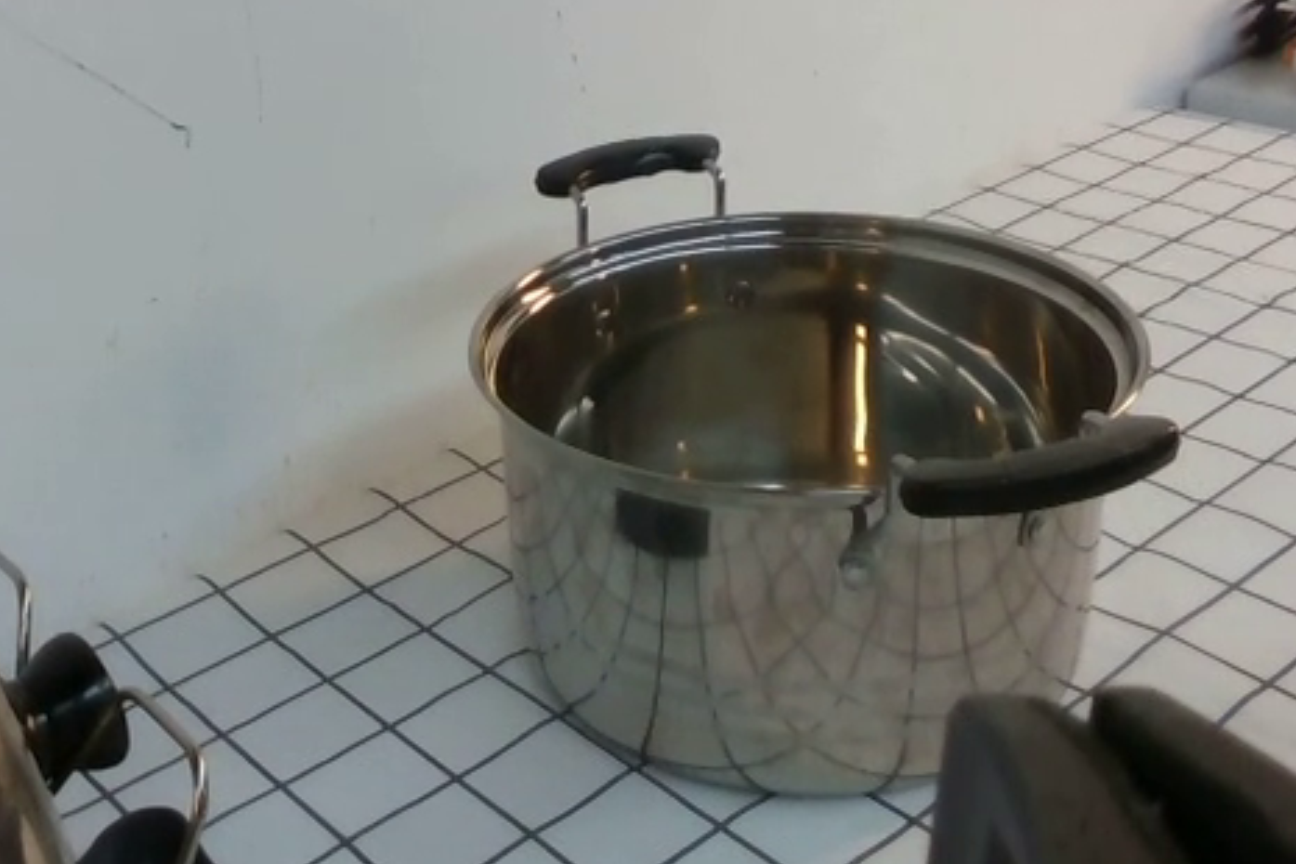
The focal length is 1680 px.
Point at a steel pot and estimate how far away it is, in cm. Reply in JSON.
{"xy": [818, 450], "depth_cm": 67.9}
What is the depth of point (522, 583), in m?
0.615
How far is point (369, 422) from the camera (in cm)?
79.0
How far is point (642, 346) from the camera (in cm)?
68.1
